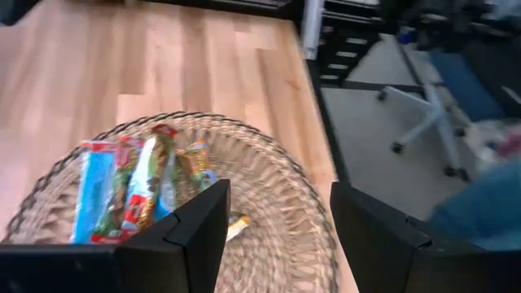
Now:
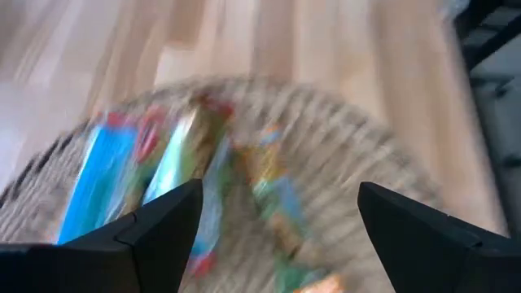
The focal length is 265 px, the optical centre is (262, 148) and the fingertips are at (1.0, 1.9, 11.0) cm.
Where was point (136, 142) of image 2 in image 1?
[116, 159]
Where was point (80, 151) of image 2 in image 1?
[72, 171]
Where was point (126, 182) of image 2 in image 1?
[114, 184]
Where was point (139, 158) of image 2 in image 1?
[120, 168]
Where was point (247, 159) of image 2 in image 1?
[186, 161]
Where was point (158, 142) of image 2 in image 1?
[130, 157]
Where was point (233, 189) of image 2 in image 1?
[180, 178]
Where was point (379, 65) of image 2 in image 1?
[264, 96]
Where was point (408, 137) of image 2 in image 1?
[284, 136]
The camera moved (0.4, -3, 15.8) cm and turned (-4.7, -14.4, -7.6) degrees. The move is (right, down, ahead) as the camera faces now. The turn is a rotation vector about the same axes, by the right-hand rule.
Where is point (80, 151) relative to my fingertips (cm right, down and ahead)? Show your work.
Match in image 1: (72, 171)
Lens distortion: small
With the camera's turn undone = (72, 171) rotated by (4.7, 14.4, 7.6) degrees = (159, 130)
Disparity in x = 159 - 80 = 79 px
Pixels from centre = 159 - 262 = -103 px
Depth = (focal length * move right - pixels from centre * move ahead) / disparity = (265 * 0.4 - (-103) * 15.8) / 79 = (106 - (-1627.4)) / 79 = 1733.4 / 79 = 21.9 cm
Right of the camera: about -15.2 cm
Down from the camera: about 0.3 cm
From the fingertips = (right, down, depth) - fingertips = (-15.2, 0.3, 21.9) - (1.0, 1.9, 11.0) = (-16.2, -1.6, 10.9) cm
If I closed now, would that point be between the fingertips? no
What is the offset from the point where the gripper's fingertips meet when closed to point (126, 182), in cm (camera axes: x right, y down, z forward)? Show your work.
Match in image 1: (114, 184)
Lens distortion: small
With the camera's turn undone = (114, 184) rotated by (4.7, 14.4, 7.6) degrees = (191, 146)
Disparity in x = 191 - 126 = 65 px
Pixels from centre = 191 - 262 = -71 px
Depth = (focal length * move right - pixels from centre * move ahead) / disparity = (265 * 0.4 - (-71) * 15.8) / 65 = (106 - (-1121.8)) / 65 = 1227.8 / 65 = 18.9 cm
Right of the camera = (x - centre x) * depth / focal length = (126 - 262) * 18.9 / 265 = -9.7 cm
Down from the camera = (y - centre y) * depth / focal length = (182 - 148) * 18.9 / 265 = 2.4 cm
From the fingertips = (right, down, depth) - fingertips = (-9.7, 2.4, 18.9) - (1.0, 1.9, 11.0) = (-10.7, 0.5, 7.9) cm
If I closed now, would that point be between the fingertips? no
